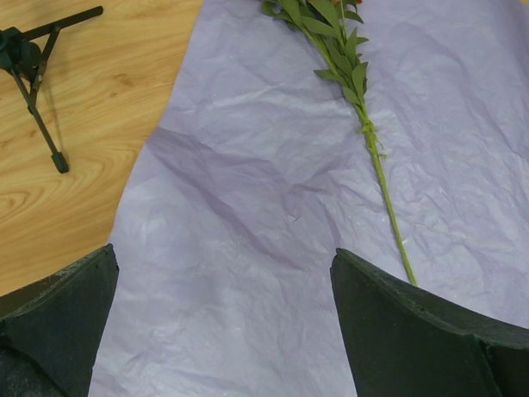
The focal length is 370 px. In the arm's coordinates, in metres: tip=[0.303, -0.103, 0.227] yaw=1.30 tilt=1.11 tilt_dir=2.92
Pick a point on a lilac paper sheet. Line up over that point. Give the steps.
Lilac paper sheet: pixel (252, 194)
Spot straight below the gripper: (242, 274)
Error right in the picture ≈ 0.007 m
Error up in the picture ≈ 0.075 m
Picture right, in the arm's axes = (cos(yaw), sin(yaw)) = (cos(1.30), sin(1.30)) = (0.267, 0.964)
Picture up, in the arm's axes = (-sin(yaw), cos(yaw)) = (-0.964, 0.267)
Move = error right * picture right + error up * picture up = 0.007 * (0.267, 0.964) + 0.075 * (-0.964, 0.267) = (-0.070, 0.027) m
Goal = tip + move = (0.303, -0.103) + (-0.070, 0.027) = (0.233, -0.076) m
Length of the move = sqrt((-0.070)^2 + 0.027^2) = 0.075 m
Lined up before moving (within 0.02 m)? 0.075 >= 0.02, so no
